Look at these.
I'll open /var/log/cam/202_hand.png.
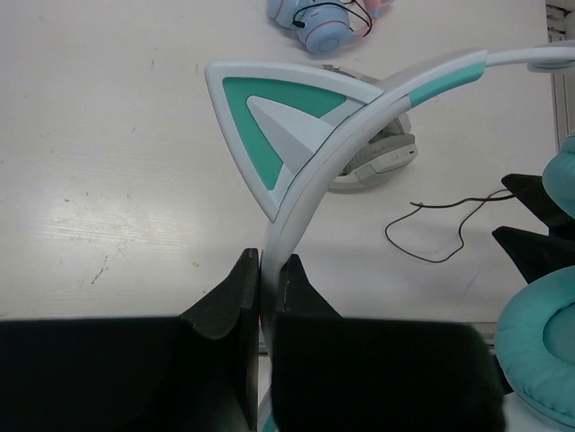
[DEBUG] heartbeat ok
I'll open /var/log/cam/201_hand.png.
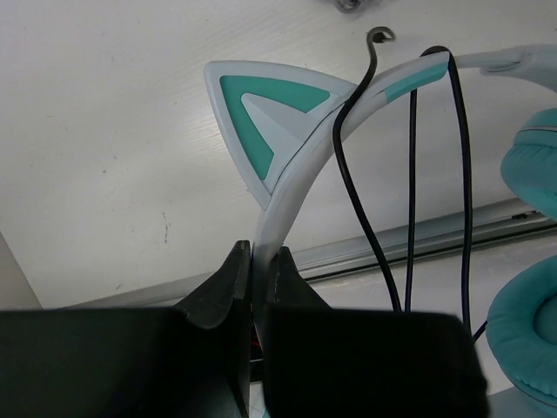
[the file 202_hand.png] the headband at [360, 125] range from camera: 4 inches.
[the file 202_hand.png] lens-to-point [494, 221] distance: 26 inches.
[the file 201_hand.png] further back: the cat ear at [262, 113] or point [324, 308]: The cat ear at [262, 113].
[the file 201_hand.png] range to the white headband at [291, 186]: 5 inches.
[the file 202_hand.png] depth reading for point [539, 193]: 14 inches.
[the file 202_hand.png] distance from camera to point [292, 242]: 5 inches.
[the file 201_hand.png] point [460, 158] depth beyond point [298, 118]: 8 inches.
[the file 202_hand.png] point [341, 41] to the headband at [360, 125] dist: 21 inches.
